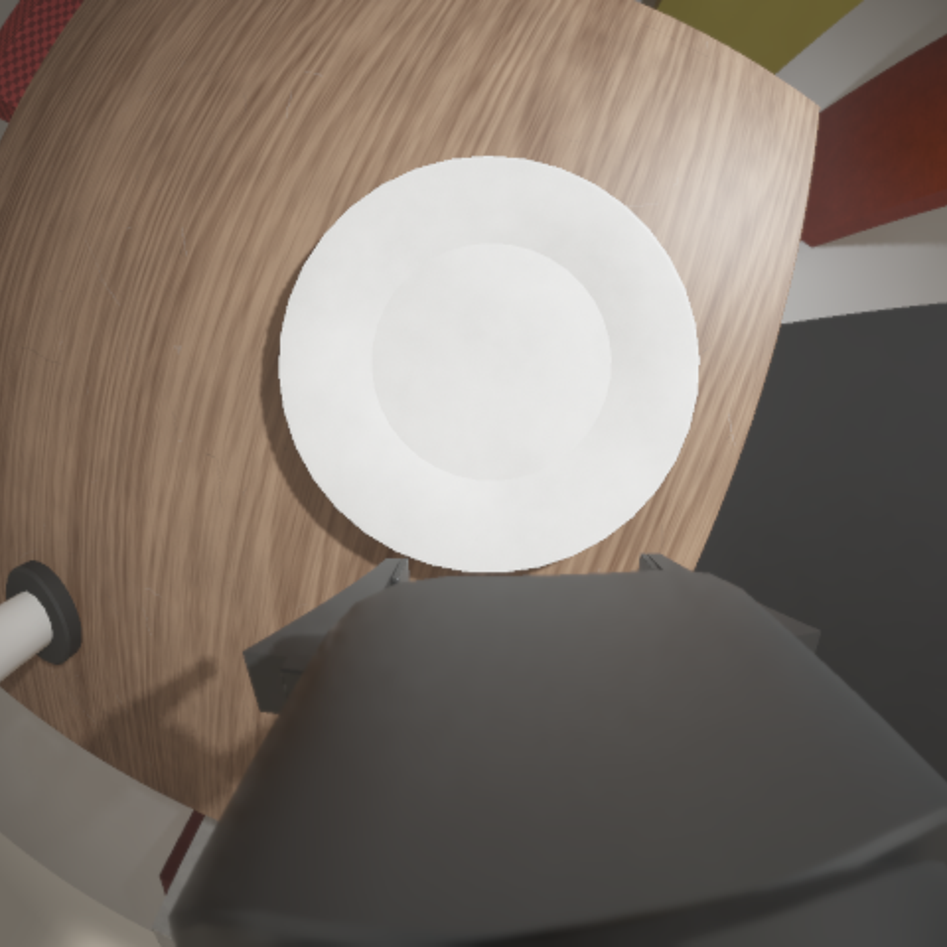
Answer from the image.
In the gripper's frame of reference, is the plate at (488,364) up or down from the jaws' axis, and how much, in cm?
Up: 6.6 centimetres
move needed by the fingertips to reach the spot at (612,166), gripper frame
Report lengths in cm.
Right: 6.4 centimetres, up: 19.4 centimetres, forward: 14.2 centimetres
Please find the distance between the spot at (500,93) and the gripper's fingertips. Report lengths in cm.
28.1 centimetres
